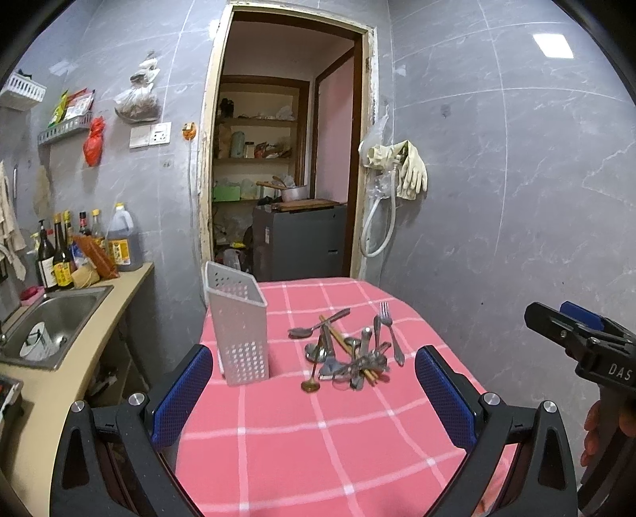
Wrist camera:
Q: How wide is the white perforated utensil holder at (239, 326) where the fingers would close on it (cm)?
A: 7.3 cm, roughly.
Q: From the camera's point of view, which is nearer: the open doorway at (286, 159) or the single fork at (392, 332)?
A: The single fork, by the look of it.
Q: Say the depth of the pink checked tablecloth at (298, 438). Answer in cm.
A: 25.2 cm, roughly.
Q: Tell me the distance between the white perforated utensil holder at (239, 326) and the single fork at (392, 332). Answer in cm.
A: Roughly 31.3 cm in a straight line.
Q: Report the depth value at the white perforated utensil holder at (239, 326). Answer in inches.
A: The camera is 12.1 in from the white perforated utensil holder at (239, 326).
